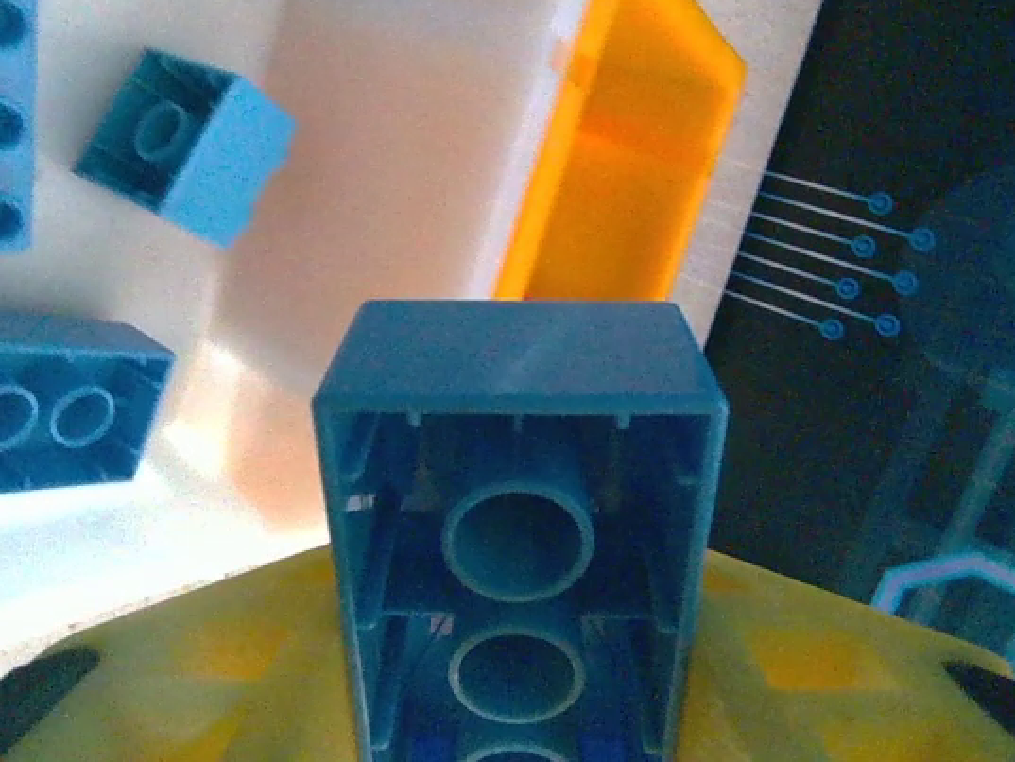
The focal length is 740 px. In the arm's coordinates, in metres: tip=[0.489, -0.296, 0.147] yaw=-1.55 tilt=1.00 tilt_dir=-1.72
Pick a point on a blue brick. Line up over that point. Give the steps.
Blue brick: pixel (17, 401)
Spot straight below the gripper: (516, 577)
Error right in the image: about -0.014 m
Error up in the image: about -0.013 m (measured in the arm's xy plane; from this camera angle, the point appears above the landing spot)
Image right, in the arm's axes = (cos(yaw), sin(yaw)) = (cos(-1.55), sin(-1.55)) = (0.021, -1.000)
Image up, in the arm's axes = (-sin(yaw), cos(yaw)) = (1.000, 0.021)
Move = error right * image right + error up * image up = -0.014 * (0.021, -1.000) + (-0.013) * (1.000, 0.021) = (-0.013, 0.014) m
Goal = tip + move = (0.489, -0.296) + (-0.013, 0.014) = (0.476, -0.282) m
Distance to move = sqrt((-0.013)^2 + 0.014^2) = 0.019 m
Lined up to begin with (within 0.02 m)? 0.019 < 0.02, so yes
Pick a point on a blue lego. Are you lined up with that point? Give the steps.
Blue lego: pixel (520, 450)
Spot straight below the gripper: (516, 577)
Error right in the image: about -0.006 m
Error up in the image: about 0.030 m
Image right, in the arm's axes = (cos(yaw), sin(yaw)) = (cos(-1.55), sin(-1.55)) = (0.021, -1.000)
Image up, in the arm's axes = (-sin(yaw), cos(yaw)) = (1.000, 0.021)
Move = error right * image right + error up * image up = -0.006 * (0.021, -1.000) + 0.030 * (1.000, 0.021) = (0.030, 0.007) m
Goal = tip + move = (0.489, -0.296) + (0.030, 0.007) = (0.519, -0.289) m
Distance to move = sqrt(0.030^2 + 0.007^2) = 0.031 m
Lined up (within 0.02 m)? 0.031 >= 0.02, so no
